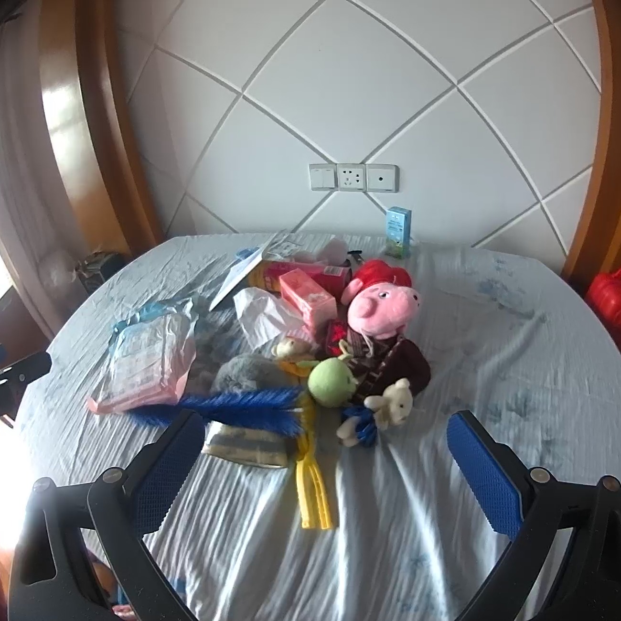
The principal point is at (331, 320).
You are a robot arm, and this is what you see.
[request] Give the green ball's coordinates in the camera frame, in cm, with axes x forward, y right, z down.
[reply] 37.9, 0.6, 7.2
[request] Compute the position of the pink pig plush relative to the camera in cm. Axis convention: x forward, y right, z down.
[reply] 41.6, 8.1, -2.9
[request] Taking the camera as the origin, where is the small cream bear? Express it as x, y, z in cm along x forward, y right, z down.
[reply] 35.5, 8.3, 10.0
